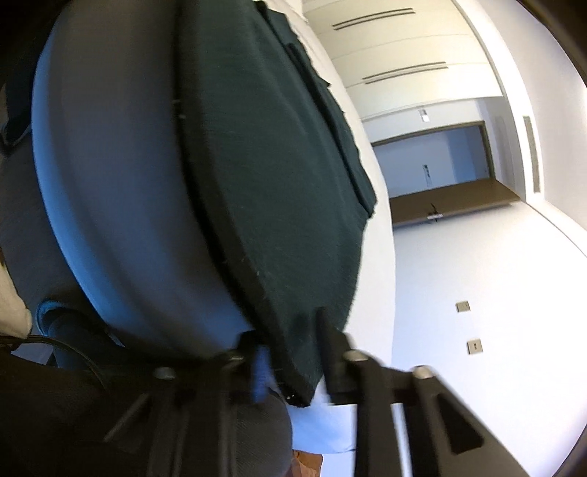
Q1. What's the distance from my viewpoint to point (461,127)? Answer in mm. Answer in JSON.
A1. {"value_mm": 2091}

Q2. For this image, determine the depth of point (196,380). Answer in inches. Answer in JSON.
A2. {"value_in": 2.4}

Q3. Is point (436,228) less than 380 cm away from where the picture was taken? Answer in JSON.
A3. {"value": true}

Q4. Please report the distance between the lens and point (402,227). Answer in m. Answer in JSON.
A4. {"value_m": 2.445}

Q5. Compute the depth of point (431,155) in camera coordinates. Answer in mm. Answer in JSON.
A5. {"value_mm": 2887}

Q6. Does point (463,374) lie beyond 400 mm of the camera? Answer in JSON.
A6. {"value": true}

